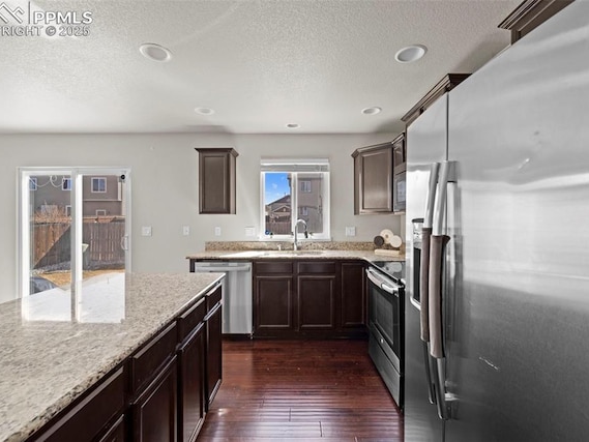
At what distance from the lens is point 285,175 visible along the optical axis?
4031 millimetres

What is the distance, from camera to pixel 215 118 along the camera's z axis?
3.37 metres

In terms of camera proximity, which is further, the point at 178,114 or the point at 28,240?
the point at 28,240

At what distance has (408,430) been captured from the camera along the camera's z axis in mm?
1396

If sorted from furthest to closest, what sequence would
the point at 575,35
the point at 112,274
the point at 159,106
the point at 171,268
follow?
the point at 171,268
the point at 159,106
the point at 112,274
the point at 575,35

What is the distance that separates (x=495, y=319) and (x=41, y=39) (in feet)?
9.35

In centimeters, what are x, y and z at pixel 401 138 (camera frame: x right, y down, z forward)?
(111, -86, 304)

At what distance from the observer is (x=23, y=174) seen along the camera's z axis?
3981mm

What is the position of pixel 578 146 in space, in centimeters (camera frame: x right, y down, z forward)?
(53, -14, 55)

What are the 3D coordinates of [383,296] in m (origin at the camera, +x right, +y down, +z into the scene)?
(0.72, 0.61, 2.36)

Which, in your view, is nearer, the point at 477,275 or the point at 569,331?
the point at 569,331

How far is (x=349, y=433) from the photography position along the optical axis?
183 centimetres

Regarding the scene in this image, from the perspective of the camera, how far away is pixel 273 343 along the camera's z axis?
3161 mm

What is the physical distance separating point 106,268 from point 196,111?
2.54m

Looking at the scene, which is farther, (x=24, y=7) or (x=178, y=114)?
(x=178, y=114)

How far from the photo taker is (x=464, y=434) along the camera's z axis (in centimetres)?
92

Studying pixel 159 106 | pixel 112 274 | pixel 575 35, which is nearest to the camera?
pixel 575 35

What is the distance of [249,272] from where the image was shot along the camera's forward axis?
3.25 m

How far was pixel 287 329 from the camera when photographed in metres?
3.22

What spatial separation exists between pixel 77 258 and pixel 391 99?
443cm

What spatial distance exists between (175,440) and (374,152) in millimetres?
3205

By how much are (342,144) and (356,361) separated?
105 inches

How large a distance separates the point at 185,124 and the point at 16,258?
9.80 feet
